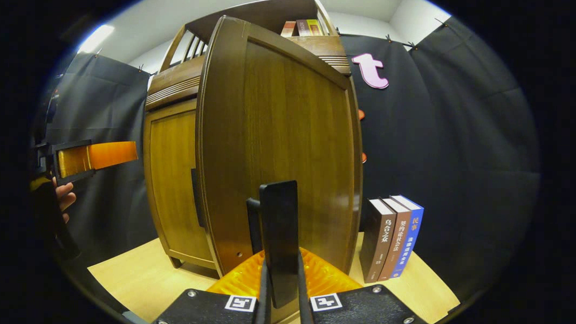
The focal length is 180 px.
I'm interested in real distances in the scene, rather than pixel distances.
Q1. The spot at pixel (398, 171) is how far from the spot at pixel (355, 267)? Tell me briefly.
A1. Around 54.9 centimeters, point to point.

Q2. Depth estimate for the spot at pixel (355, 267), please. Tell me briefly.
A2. Its depth is about 45.7 centimeters.

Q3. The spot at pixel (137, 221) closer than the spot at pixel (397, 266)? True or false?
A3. false

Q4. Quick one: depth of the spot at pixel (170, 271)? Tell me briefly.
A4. About 39.1 centimeters.

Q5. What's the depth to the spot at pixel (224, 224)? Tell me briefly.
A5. 12.3 centimeters or so.

